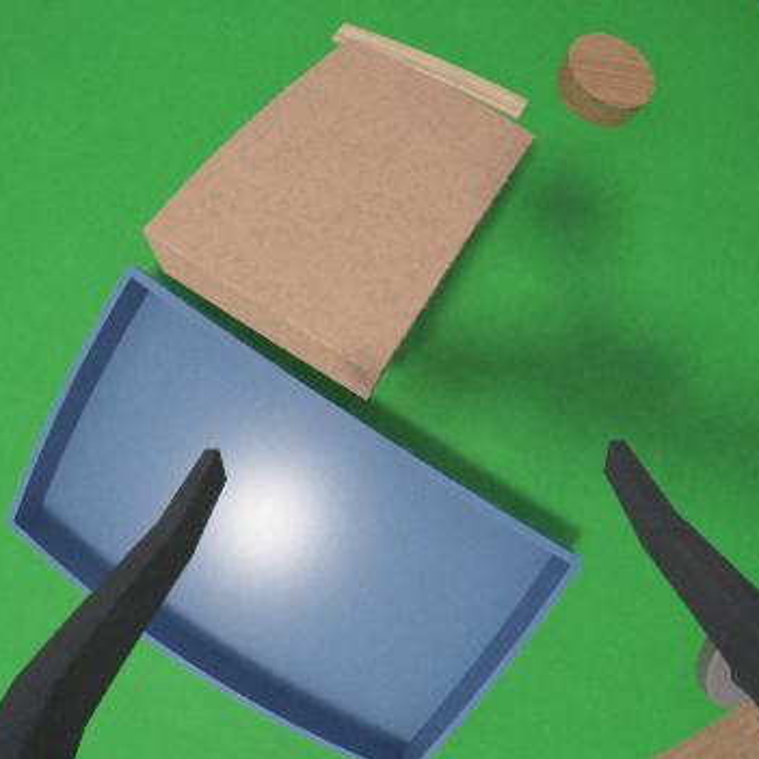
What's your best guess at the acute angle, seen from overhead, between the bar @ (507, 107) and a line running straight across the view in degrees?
27
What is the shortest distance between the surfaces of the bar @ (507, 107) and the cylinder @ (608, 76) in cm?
2.7
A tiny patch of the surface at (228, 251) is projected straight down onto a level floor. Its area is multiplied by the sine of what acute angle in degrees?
73
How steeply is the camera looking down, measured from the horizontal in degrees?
88
